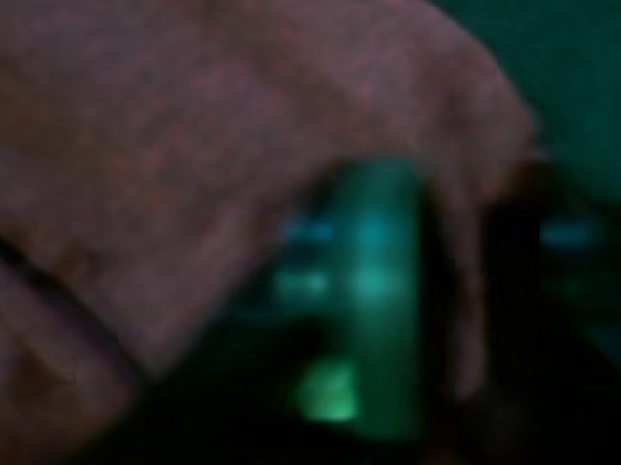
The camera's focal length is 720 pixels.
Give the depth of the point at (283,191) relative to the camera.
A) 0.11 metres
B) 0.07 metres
A
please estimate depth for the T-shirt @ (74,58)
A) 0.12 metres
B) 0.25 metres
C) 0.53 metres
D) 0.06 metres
A
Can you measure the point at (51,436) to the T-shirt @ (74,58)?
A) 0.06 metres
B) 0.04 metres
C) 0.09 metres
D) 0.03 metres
A
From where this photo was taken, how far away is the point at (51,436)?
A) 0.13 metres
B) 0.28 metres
A
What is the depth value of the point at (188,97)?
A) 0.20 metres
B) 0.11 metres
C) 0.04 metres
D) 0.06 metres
B
